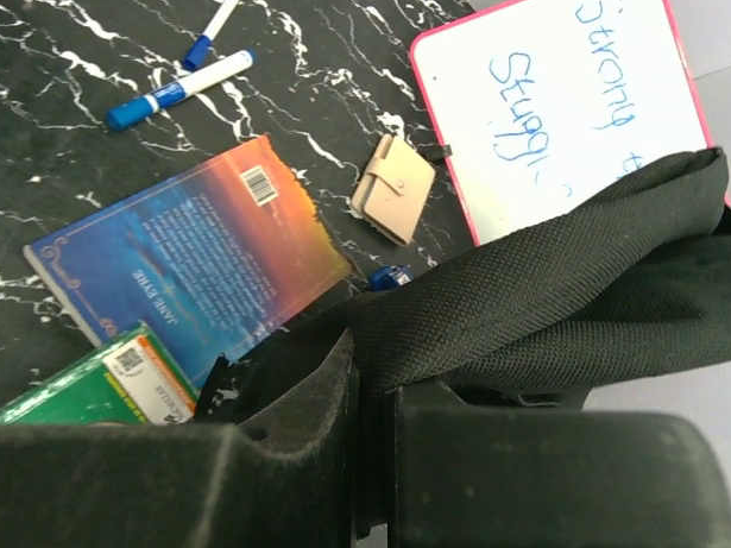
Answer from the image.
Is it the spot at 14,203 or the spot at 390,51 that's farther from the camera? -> The spot at 390,51.
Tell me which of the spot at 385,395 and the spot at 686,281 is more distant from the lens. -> The spot at 686,281.
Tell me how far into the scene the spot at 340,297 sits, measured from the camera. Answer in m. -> 0.522 metres.
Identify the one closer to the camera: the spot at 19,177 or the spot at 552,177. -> The spot at 19,177.
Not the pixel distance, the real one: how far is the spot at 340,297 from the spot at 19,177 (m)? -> 0.276 metres.
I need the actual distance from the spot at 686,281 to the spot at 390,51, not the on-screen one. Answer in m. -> 0.550 metres.
